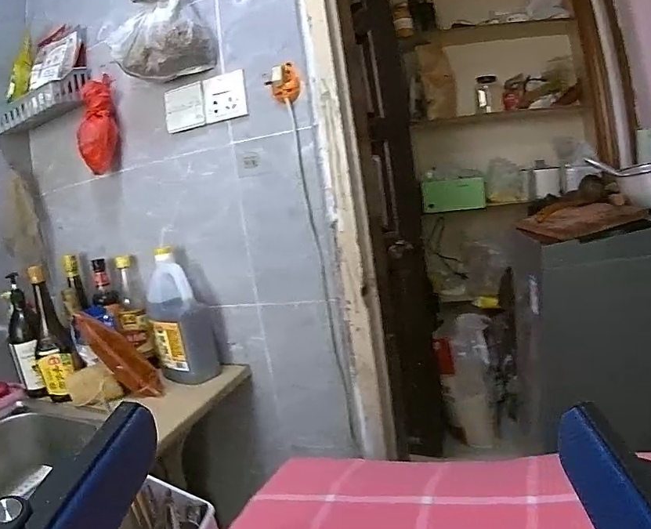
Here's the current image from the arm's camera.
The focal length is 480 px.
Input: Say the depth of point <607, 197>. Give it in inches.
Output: Maybe 48.2 in.
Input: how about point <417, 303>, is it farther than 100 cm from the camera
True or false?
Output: True.
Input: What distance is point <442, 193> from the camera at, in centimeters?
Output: 185.8 cm.
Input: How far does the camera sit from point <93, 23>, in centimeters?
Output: The depth is 88.4 cm.
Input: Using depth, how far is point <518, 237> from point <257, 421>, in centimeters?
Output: That's roughly 88.4 cm.
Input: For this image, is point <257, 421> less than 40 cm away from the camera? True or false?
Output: False.
